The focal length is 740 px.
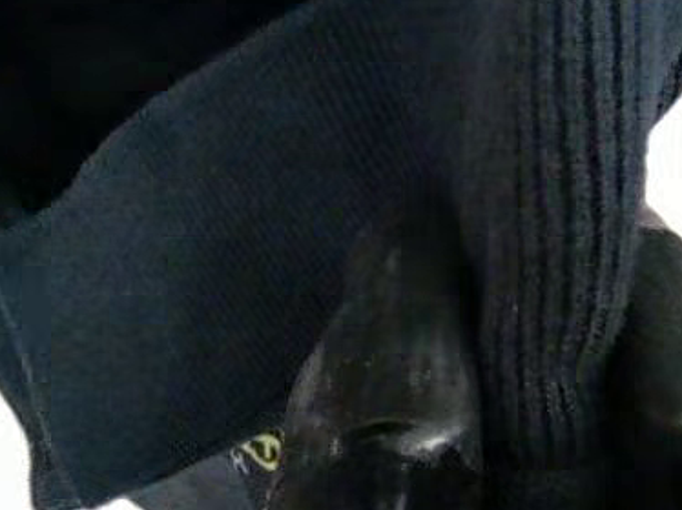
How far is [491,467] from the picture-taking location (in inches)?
2.59

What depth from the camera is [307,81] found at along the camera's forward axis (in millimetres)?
102

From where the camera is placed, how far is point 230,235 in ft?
0.350

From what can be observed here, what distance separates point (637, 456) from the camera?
5.9 centimetres

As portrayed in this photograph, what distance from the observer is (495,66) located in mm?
62

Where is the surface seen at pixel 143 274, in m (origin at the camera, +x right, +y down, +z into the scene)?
(-0.029, 0.003, 0.112)

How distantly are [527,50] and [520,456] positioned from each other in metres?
0.036

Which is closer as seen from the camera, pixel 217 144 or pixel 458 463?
pixel 458 463

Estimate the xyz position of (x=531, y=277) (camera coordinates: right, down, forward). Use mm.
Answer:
(16, 2, 61)

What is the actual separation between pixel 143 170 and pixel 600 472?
0.254 ft

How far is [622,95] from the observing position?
0.057m

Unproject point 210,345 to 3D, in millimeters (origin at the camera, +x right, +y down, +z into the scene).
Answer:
(-19, 13, 110)

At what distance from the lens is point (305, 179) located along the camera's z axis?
103 millimetres

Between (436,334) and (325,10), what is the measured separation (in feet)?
0.187

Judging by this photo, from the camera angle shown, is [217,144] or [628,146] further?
[217,144]

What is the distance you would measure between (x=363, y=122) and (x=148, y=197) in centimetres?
3.5

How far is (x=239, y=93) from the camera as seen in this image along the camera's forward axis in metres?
0.105

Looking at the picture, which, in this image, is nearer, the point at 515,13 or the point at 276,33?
the point at 515,13

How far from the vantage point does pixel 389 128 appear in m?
0.096
